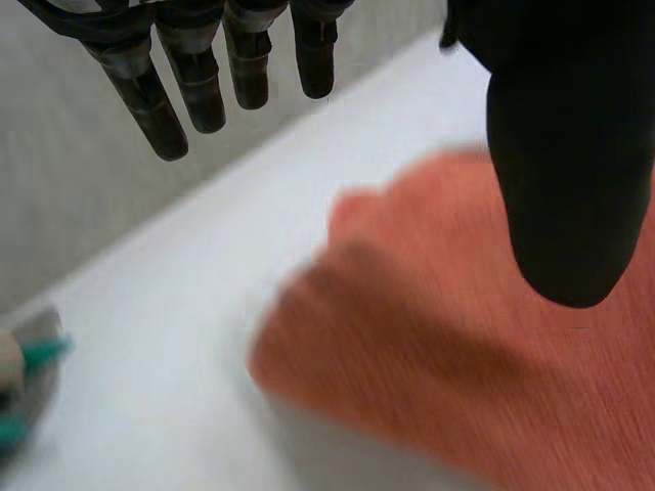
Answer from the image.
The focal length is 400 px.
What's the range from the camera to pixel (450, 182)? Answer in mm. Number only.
273
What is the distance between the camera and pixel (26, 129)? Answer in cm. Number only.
53.2
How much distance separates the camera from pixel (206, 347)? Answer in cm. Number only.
30.9
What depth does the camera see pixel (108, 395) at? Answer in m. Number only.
0.312
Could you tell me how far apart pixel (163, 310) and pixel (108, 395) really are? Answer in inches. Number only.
3.6
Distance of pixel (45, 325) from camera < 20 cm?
no
